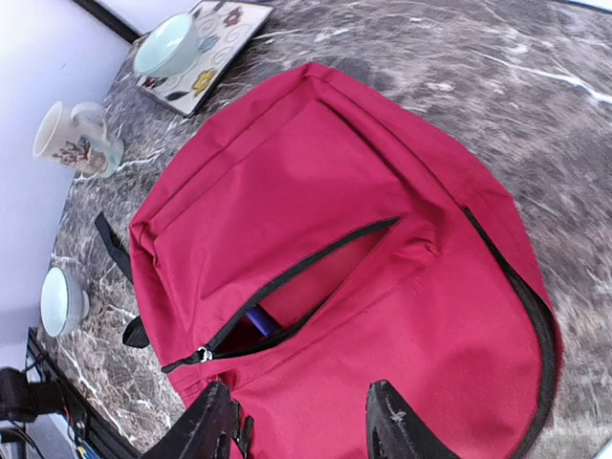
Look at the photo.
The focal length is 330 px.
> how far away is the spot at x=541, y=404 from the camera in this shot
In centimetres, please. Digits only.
13.1
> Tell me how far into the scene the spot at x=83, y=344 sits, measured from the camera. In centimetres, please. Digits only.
43.9
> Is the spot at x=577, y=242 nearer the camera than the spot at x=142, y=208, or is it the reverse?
spot at x=577, y=242
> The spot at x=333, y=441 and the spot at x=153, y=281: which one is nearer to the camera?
spot at x=333, y=441
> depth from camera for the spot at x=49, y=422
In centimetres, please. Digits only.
45.4
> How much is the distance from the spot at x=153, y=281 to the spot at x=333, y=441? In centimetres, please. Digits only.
25.0
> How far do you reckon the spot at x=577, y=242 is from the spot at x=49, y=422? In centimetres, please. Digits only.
87.3
